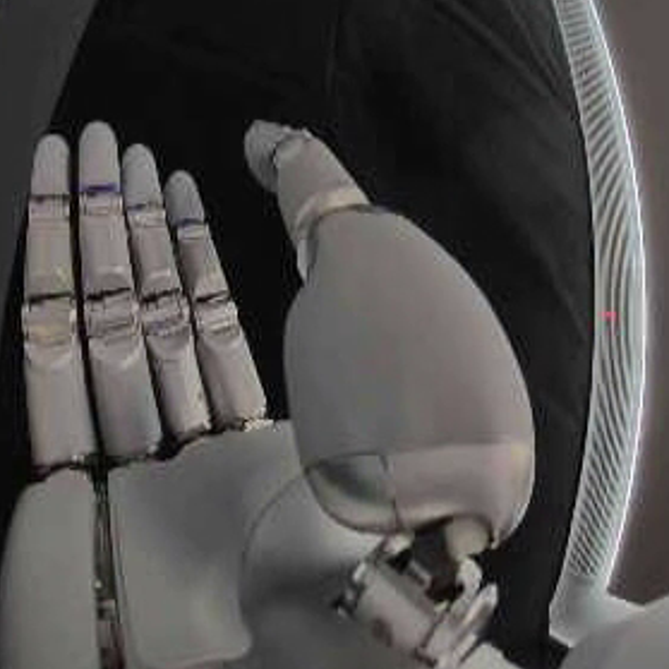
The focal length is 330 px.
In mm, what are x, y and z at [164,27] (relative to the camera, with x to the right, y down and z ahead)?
(-291, -427, 397)

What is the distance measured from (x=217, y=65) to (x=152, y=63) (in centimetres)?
11.9

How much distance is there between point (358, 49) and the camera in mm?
630

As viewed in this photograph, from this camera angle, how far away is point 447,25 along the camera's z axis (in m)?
0.817

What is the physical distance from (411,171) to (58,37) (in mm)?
726

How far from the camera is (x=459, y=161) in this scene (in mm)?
824

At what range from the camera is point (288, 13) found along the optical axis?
518 millimetres

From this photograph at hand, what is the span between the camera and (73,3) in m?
0.154

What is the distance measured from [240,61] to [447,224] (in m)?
0.592

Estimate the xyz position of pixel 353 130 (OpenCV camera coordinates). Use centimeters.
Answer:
(5.1, -34.5, 63.4)

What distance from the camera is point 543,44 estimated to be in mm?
1147

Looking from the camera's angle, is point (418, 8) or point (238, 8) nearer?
point (238, 8)

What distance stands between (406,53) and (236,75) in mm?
500

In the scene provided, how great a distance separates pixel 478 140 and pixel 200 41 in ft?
2.680

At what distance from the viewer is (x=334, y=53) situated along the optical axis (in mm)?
582

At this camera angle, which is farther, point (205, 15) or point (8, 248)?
point (205, 15)

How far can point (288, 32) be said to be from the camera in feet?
1.710

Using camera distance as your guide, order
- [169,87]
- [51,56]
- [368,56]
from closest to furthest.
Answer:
[51,56] < [169,87] < [368,56]

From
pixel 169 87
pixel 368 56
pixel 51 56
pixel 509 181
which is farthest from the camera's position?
pixel 509 181

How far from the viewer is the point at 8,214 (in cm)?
17.1

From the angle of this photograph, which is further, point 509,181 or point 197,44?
point 509,181

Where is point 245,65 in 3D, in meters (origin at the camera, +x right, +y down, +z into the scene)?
(-0.153, -0.391, 0.483)

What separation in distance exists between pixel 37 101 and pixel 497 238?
107.2 centimetres
